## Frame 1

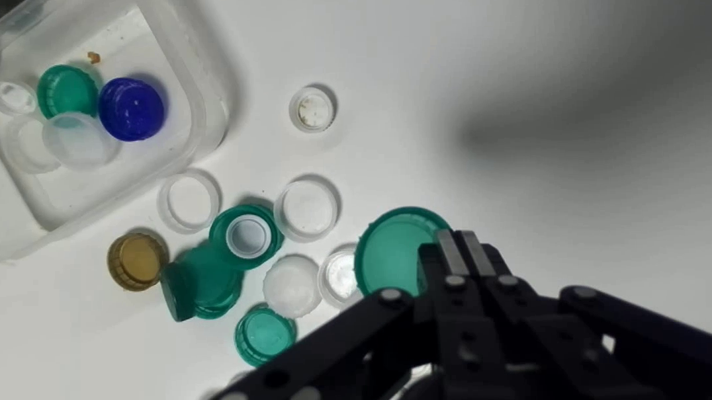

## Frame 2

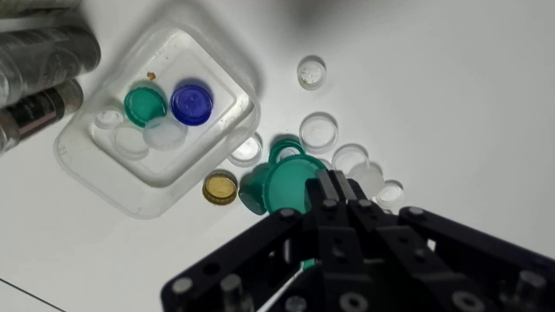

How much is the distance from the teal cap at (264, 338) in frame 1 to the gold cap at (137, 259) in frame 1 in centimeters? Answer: 10.5 centimetres.
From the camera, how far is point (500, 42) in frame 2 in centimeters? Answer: 28.3 centimetres.
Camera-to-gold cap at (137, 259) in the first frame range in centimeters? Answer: 32.2 centimetres.
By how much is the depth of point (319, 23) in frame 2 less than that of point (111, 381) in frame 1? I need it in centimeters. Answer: 7.2 centimetres.
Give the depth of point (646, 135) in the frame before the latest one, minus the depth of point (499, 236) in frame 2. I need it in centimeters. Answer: -13.9 centimetres.
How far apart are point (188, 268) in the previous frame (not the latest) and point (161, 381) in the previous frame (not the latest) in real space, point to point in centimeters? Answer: 10.4 centimetres.
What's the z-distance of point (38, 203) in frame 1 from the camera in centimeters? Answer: 33.5 centimetres.
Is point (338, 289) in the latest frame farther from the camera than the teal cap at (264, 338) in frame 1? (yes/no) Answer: No.
